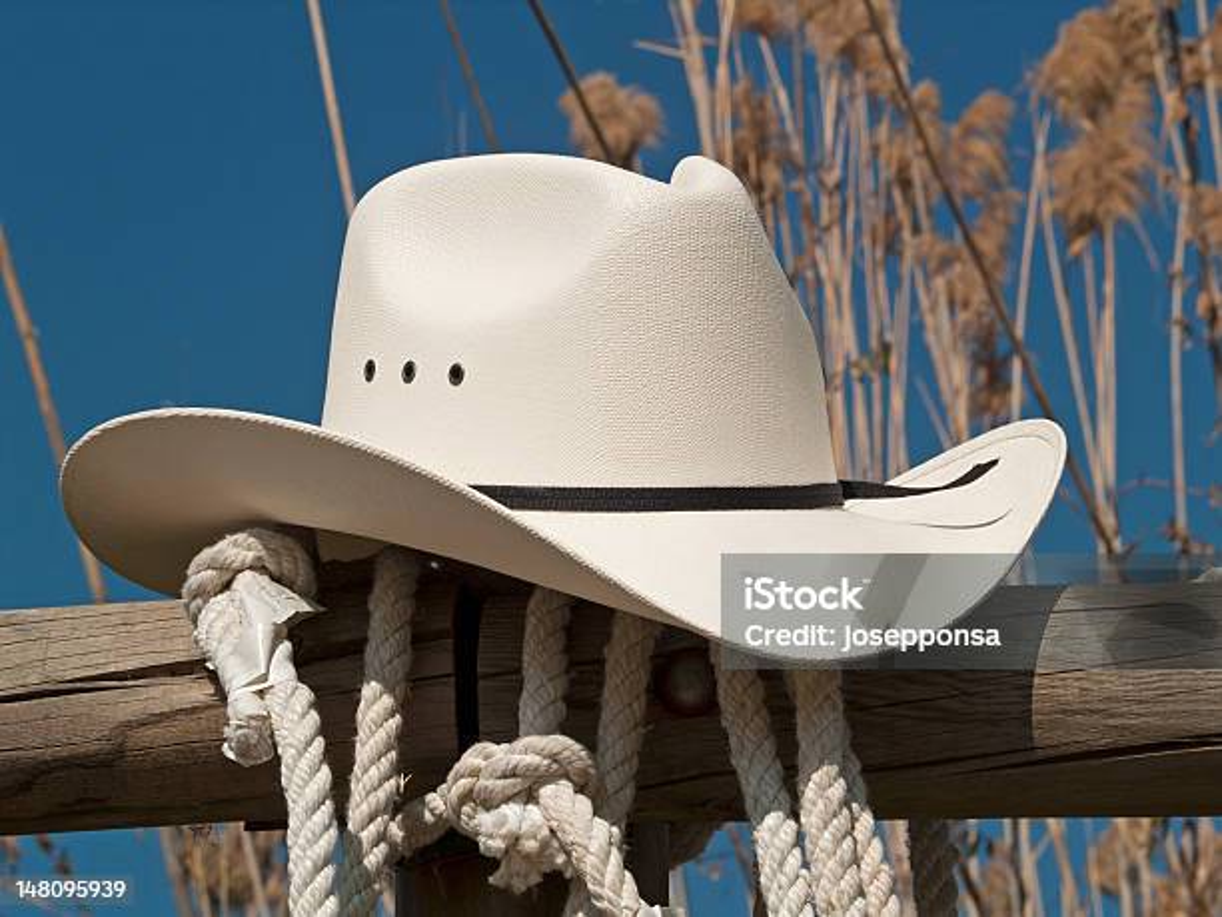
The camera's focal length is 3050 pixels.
- depth to the white cowboy hat at (558, 410): 108 cm
- measured depth of the creased hat crown at (576, 330): 108 cm
- viewer distance to the surface at (524, 246): 112 cm
- the white cowboy hat at (558, 410) ↔ the hat brim at (564, 552) distance: 8 cm
- the hat brim z-depth: 102 cm
- viewer distance to the rope knot at (248, 626): 105 cm
- the surface at (729, 612) distance from viewpoint: 103 cm
- the surface at (879, 608) distance from lens: 105 cm
